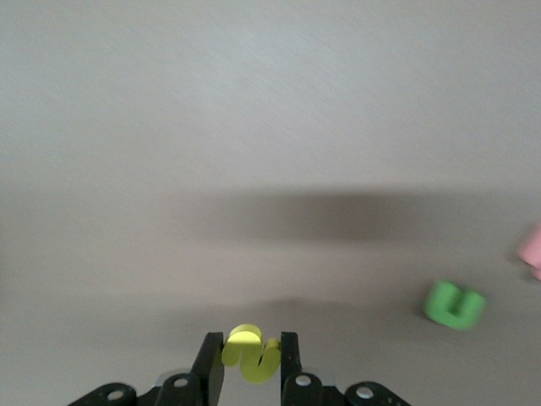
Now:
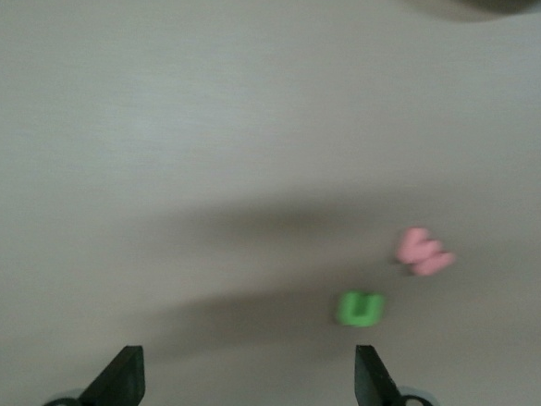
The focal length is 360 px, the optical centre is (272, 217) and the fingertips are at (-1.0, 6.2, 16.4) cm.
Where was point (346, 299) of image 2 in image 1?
[440, 289]
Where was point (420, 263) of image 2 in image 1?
out of view
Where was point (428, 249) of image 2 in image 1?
out of view
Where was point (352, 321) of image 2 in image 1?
[441, 318]
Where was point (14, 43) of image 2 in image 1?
out of view
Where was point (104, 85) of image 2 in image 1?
out of view
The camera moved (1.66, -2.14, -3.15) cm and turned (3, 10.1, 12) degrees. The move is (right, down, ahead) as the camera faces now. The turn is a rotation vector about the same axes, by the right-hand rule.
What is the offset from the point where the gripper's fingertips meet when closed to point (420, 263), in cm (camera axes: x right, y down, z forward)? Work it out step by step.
In image 1: out of view, so can't triangulate
Depth by eye ≈ 24.8 cm
Right of the camera = (x - centre x) · depth / focal length = (420 - 272) · 24.8 / 360 = 10.2 cm
Down from the camera = (y - centre y) · depth / focal length = (263 - 217) · 24.8 / 360 = 3.2 cm
From the fingertips = (right, down, depth) - fingertips = (10.2, 3.2, 24.8) - (-1.0, 6.2, 16.4) = (11.2, -3.0, 8.4) cm
Between the fingers? no
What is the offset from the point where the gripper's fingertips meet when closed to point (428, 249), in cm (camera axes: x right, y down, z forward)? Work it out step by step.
In image 1: out of view, so can't triangulate
Depth by eye ≈ 24.7 cm
Right of the camera = (x - centre x) · depth / focal length = (428 - 272) · 24.7 / 360 = 10.7 cm
Down from the camera = (y - centre y) · depth / focal length = (249 - 217) · 24.7 / 360 = 2.2 cm
From the fingertips = (right, down, depth) - fingertips = (10.7, 2.2, 24.7) - (-1.0, 6.2, 16.4) = (11.7, -4.0, 8.3) cm
Between the fingers? no
